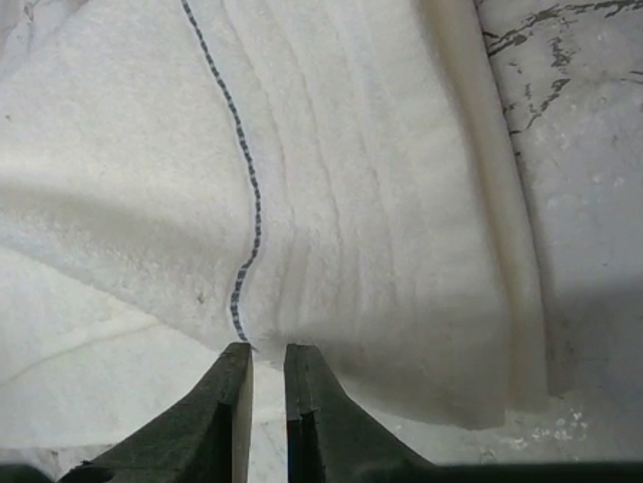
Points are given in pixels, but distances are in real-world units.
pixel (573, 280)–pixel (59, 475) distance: 0.29 m.
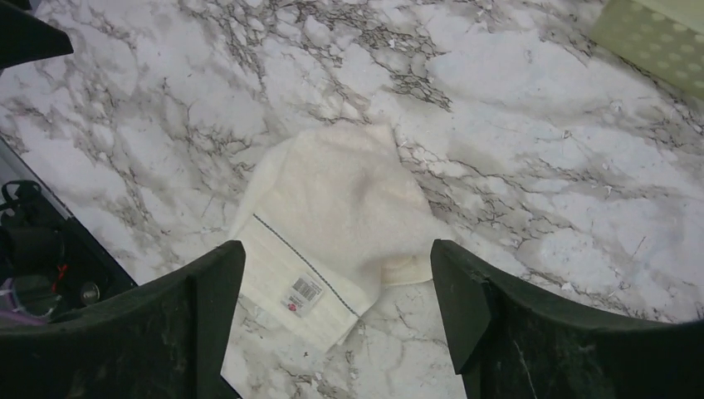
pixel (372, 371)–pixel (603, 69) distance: 0.35 m.
